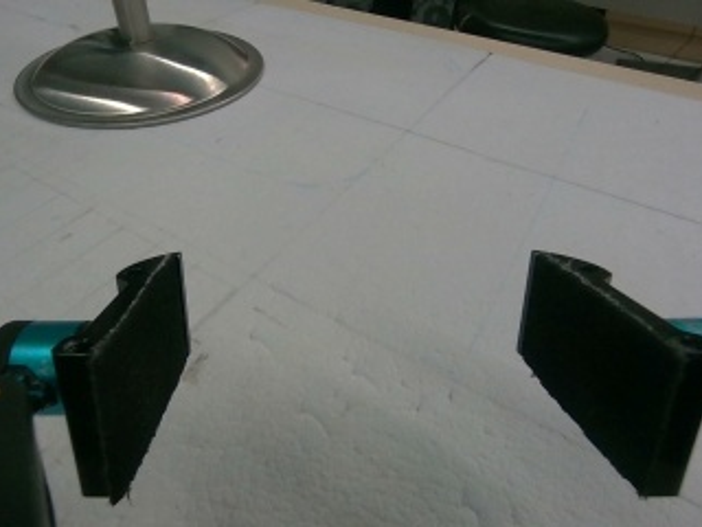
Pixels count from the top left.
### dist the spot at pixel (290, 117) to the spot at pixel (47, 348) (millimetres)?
About 207mm.

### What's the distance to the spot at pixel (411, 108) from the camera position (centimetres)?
26.5cm.

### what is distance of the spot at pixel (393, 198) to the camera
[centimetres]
Approximately 20.4cm.

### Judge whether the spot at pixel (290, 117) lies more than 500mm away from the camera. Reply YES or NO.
NO.

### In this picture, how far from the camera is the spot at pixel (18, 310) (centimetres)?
The camera is 14.6cm from the spot at pixel (18, 310).

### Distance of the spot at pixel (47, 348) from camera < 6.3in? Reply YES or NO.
YES.

